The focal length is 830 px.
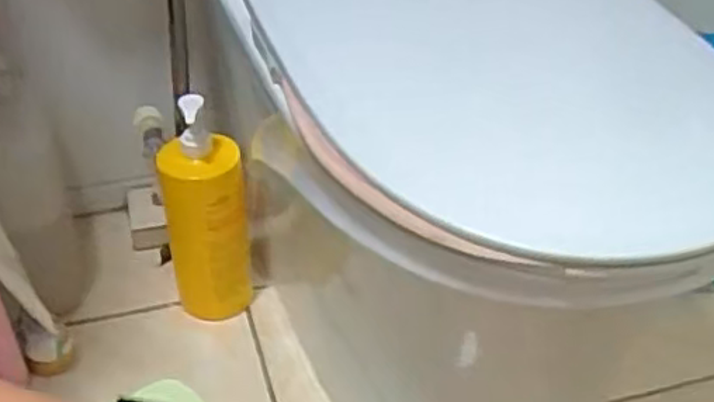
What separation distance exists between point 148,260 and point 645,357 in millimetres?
679

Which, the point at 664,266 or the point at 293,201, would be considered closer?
the point at 664,266

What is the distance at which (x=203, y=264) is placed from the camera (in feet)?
3.333

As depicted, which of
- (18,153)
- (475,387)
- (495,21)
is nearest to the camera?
(495,21)

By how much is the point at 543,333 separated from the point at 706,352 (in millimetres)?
204

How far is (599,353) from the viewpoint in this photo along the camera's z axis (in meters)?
1.071

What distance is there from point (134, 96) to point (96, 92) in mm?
52

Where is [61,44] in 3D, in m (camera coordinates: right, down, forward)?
(-0.377, -0.200, 1.064)

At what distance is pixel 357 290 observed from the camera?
1.193 metres

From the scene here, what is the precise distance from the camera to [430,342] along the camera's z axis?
1192 millimetres

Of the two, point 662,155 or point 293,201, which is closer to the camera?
point 662,155

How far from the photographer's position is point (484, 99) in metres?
0.970

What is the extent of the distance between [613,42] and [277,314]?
536 millimetres

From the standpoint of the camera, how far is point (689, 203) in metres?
0.972

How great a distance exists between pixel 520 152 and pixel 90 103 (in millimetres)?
571

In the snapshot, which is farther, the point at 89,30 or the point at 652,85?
the point at 89,30

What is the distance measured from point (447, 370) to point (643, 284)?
0.693 m

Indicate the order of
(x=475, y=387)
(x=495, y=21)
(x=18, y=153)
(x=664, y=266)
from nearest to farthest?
1. (x=664, y=266)
2. (x=495, y=21)
3. (x=18, y=153)
4. (x=475, y=387)

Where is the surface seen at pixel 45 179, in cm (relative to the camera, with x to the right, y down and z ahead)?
(-38.0, -2.7, 101.8)

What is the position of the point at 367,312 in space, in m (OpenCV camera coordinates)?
(0.015, 0.160, 1.193)

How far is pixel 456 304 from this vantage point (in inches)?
46.06

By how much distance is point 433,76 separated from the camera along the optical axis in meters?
0.961

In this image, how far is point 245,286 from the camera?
1.026m
